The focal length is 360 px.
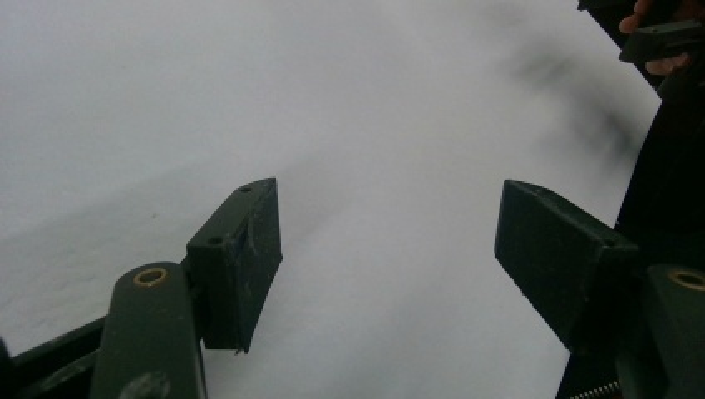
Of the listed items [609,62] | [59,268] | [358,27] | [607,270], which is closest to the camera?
[607,270]

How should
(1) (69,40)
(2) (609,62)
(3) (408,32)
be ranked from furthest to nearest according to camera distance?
1. (2) (609,62)
2. (3) (408,32)
3. (1) (69,40)

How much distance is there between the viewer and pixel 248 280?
0.078m

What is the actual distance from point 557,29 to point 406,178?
0.338 m

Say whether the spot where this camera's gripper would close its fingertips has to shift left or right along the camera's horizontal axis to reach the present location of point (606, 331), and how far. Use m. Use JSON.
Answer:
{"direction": "right", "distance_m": 0.043}

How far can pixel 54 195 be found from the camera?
0.119 m

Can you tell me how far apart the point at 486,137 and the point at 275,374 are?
0.674 feet

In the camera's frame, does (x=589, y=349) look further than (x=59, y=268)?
No

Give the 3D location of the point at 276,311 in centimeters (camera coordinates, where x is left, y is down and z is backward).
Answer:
(2.9, 4.3, -13.8)

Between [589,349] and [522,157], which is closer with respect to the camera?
[589,349]

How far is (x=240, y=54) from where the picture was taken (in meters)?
0.180

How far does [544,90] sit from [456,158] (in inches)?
6.59

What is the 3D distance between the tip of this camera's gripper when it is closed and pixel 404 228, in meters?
0.077

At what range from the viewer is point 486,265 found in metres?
0.204

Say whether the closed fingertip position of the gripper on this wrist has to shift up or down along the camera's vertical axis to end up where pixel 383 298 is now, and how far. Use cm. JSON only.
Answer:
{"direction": "down", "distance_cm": 4.3}

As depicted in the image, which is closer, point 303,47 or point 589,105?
point 303,47

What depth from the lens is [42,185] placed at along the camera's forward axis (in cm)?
11.8

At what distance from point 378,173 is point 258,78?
7.7 centimetres

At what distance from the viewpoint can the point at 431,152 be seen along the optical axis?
0.220 metres

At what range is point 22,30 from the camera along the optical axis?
136 mm

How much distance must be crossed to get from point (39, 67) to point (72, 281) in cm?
8.3

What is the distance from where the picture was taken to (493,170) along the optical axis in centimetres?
24.3

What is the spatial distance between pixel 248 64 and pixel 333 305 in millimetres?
124

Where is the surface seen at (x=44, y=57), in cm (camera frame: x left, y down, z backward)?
(11.7, -5.4, -13.5)

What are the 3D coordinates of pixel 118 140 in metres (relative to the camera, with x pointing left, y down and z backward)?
(0.089, -0.022, -0.136)

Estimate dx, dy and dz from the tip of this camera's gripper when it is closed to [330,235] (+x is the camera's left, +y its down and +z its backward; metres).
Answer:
(0.020, 0.014, -0.052)

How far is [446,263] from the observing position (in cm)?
19.0
